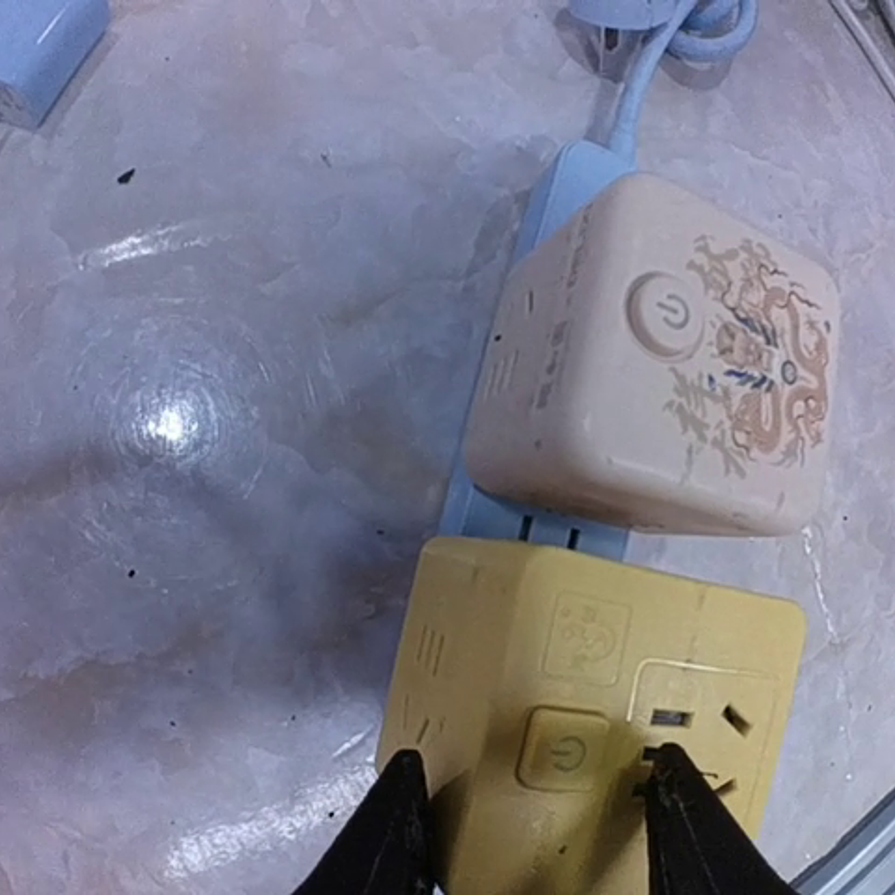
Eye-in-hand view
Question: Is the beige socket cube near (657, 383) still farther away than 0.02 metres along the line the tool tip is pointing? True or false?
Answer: True.

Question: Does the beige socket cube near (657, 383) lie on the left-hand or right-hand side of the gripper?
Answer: Right.

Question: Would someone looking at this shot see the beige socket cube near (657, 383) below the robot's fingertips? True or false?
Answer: False.

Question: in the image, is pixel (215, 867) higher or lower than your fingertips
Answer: Lower.

